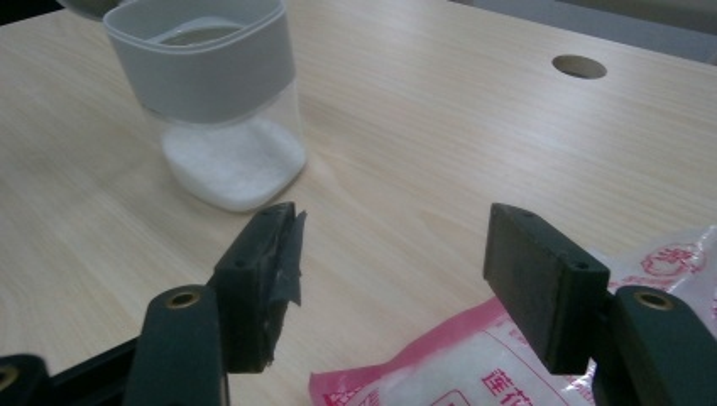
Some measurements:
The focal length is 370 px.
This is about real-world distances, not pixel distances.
The Euclidean distance from the point at (x=448, y=63) to the point at (x=433, y=259) measures 23.8 centimeters.
Looking at the point at (x=186, y=220) and the point at (x=602, y=300), the camera sits closer to the point at (x=602, y=300).
In the real scene, the point at (x=469, y=126) and the point at (x=655, y=131) are separated by 14.7 centimeters, point to point.
In the comparison between the point at (x=433, y=259) and the point at (x=469, y=126), the closer to the camera is the point at (x=433, y=259).
The depth of the point at (x=70, y=205) is 23.1 centimeters.
In the comparison between the point at (x=655, y=131) and the point at (x=448, y=63), the closer to the camera is the point at (x=655, y=131).
As the crow flies, the point at (x=70, y=205) to the point at (x=602, y=300) is 28.0 centimeters.
